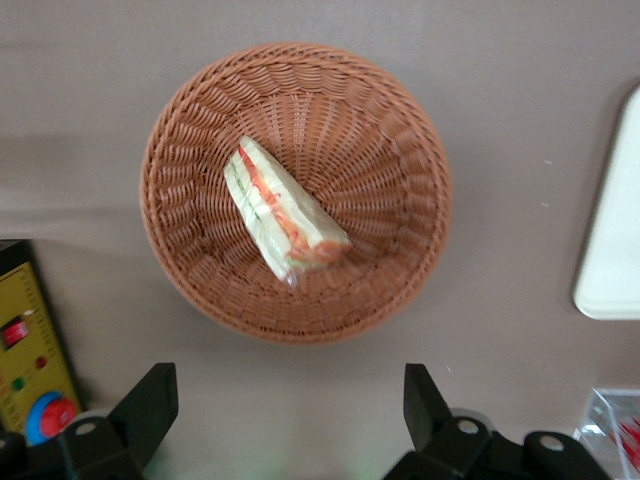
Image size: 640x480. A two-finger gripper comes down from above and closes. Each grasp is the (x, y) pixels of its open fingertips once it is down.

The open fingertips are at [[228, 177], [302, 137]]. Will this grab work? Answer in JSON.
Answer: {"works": false, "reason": "slips"}

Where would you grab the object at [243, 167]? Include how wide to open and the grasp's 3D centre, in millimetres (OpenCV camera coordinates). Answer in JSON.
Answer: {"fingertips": [[251, 255], [334, 216]], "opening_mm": 78, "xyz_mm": [-26, -7, 322]}

